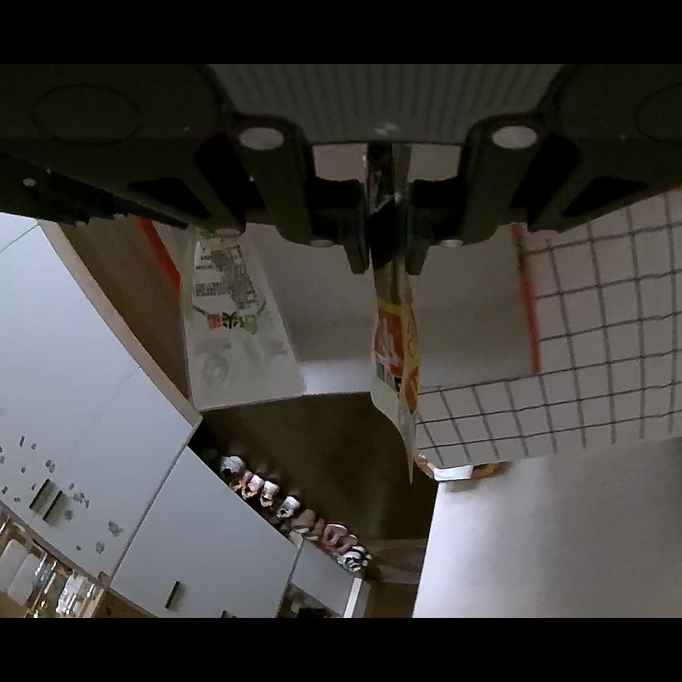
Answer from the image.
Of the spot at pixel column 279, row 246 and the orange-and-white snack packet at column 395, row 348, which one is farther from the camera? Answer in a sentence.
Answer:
Of the orange-and-white snack packet at column 395, row 348 and the spot at pixel column 279, row 246, the camera is farther from the spot at pixel column 279, row 246.
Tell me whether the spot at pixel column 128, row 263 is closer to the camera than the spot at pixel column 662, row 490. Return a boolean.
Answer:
False
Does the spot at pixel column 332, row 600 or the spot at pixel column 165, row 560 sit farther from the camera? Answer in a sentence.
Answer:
Between the spot at pixel column 332, row 600 and the spot at pixel column 165, row 560, the greater distance from the camera belongs to the spot at pixel column 332, row 600.
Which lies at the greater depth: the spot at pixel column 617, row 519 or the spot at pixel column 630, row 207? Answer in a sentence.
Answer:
From the camera's viewpoint, the farther of the spot at pixel column 617, row 519 and the spot at pixel column 630, row 207 is the spot at pixel column 617, row 519.
